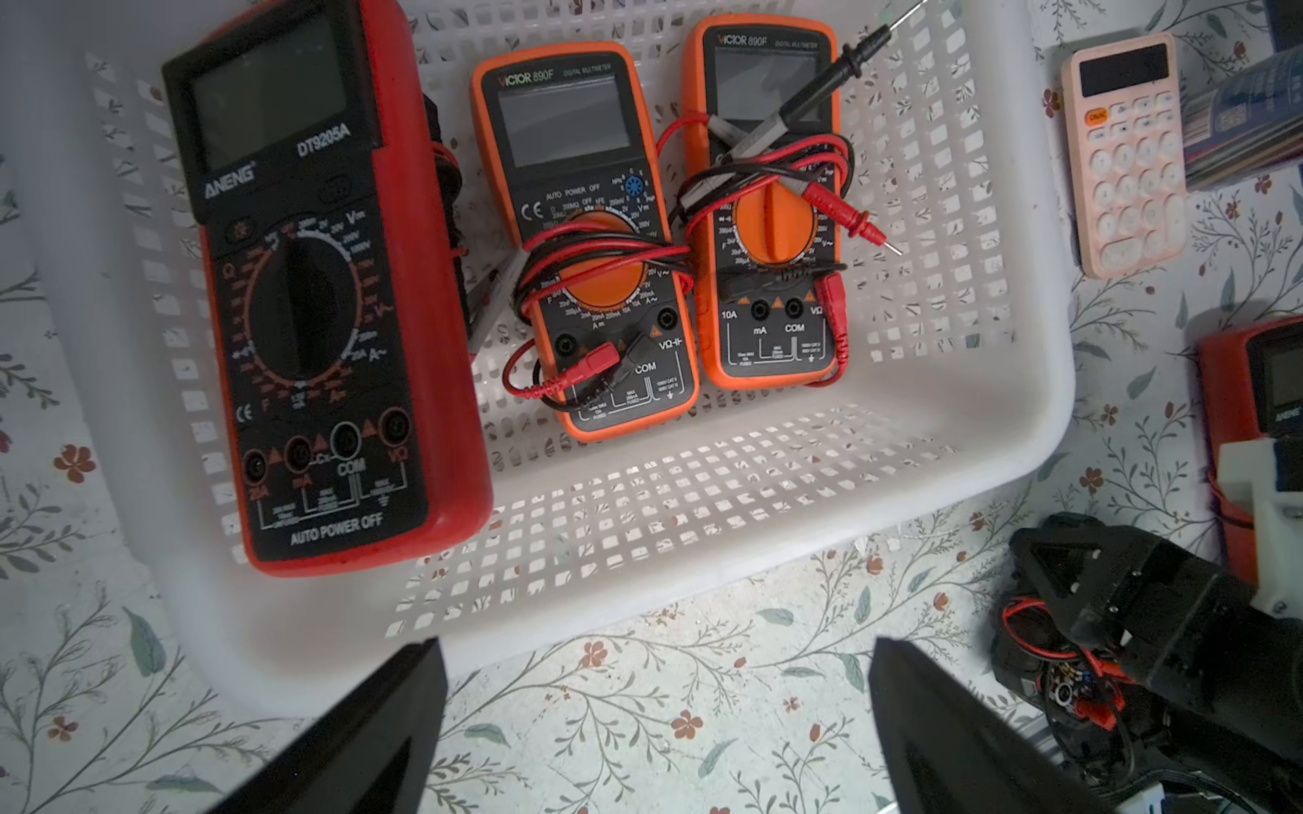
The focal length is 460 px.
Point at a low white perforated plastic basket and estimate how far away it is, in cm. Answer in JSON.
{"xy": [988, 452], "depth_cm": 20.6}
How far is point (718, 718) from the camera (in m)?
0.28
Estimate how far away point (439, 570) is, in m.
0.20
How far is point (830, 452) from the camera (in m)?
0.24
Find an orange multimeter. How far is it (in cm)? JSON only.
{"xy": [599, 239], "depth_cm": 20.9}
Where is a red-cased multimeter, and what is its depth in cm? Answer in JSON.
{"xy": [317, 296], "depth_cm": 14.8}
